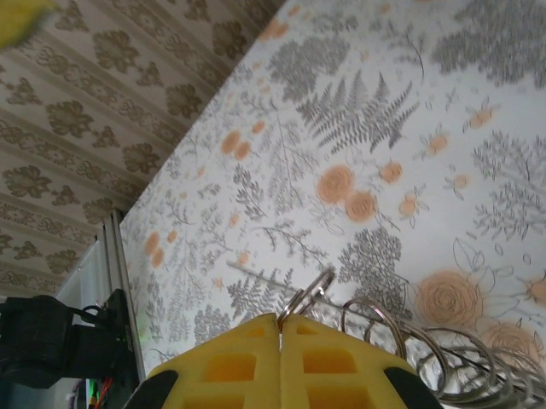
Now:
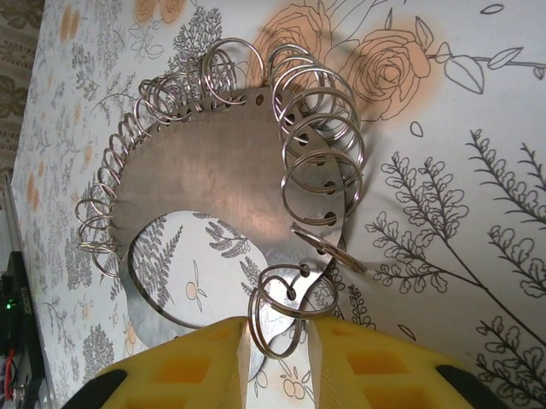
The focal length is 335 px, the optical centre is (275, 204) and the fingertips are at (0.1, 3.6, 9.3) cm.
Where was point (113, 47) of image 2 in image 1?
[289, 198]
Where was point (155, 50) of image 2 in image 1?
[335, 229]
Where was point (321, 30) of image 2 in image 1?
[476, 302]
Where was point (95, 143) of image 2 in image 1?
[254, 256]
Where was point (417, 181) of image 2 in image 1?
out of view
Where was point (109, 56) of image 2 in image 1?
[283, 202]
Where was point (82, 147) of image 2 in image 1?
[235, 249]
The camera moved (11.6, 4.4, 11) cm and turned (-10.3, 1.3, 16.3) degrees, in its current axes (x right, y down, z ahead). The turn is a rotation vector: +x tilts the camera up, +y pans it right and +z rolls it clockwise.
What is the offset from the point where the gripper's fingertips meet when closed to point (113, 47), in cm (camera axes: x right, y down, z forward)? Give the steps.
Same point in image 1: (289, 198)
Lens distortion: small
Without the rotation = (289, 198) rotated by (10.3, -1.3, -16.3) degrees = (271, 135)
Disparity in x = 271 − 113 = 158 px
Pixels from centre = 271 − 275 = -4 px
Depth = (focal length × move right − pixels from centre × move ahead) ÷ disparity = (335 × 11.6 − (-4) × 11) ÷ 158 = (3886 − (-44)) ÷ 158 = 3930 ÷ 158 = 24.9 cm
Right of the camera ≈ -12.2 cm
Down from the camera ≈ -11.9 cm
Offset = (right, down, depth) − fingertips = (-12.2, -11.9, 24.9) − (0.1, 3.6, 9.3) = (-12.3, -15.5, 15.6) cm
Between the fingers? no
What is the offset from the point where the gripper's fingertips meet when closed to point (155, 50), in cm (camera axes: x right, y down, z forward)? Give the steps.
Same point in image 1: (335, 229)
Lens distortion: small
Without the rotation = (335, 229) rotated by (10.3, -1.3, -16.3) degrees = (324, 153)
Disparity in x = 324 − 155 = 169 px
Pixels from centre = 324 − 275 = 49 px
Depth = (focal length × move right − pixels from centre × move ahead) ÷ disparity = (335 × 11.6 − 49 × 11) ÷ 169 = (3886 − 539) ÷ 169 = 3347 ÷ 169 = 19.8 cm
Right of the camera = (x − centre x) × depth ÷ focal length = (155 − 275) × 19.8 ÷ 335 = -7.1 cm
Down from the camera = (y − centre y) × depth ÷ focal length = (50 − 204) × 19.8 ÷ 335 = -9.1 cm
Offset = (right, down, depth) − fingertips = (-7.1, -9.1, 19.8) − (0.1, 3.6, 9.3) = (-7.2, -12.7, 10.5) cm
Between the fingers? no
